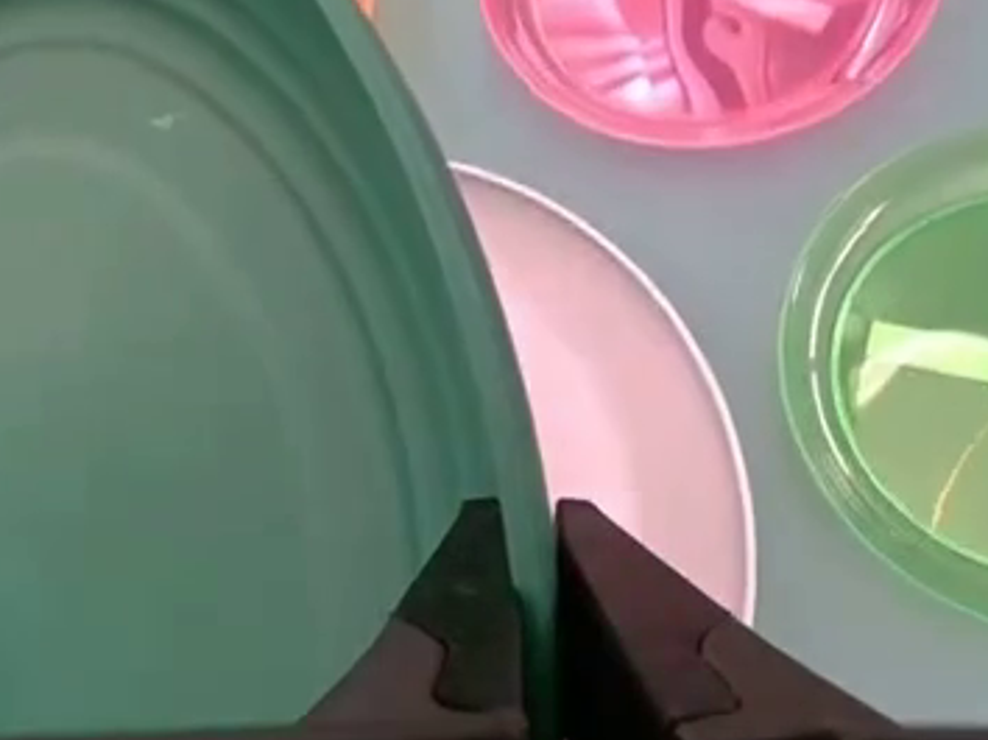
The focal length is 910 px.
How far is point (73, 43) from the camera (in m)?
0.145
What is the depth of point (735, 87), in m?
0.306
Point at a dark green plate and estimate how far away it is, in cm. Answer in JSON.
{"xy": [60, 411], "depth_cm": 15.1}
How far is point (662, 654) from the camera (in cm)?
7.0
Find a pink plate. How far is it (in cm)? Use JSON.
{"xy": [699, 26], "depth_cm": 31.3}
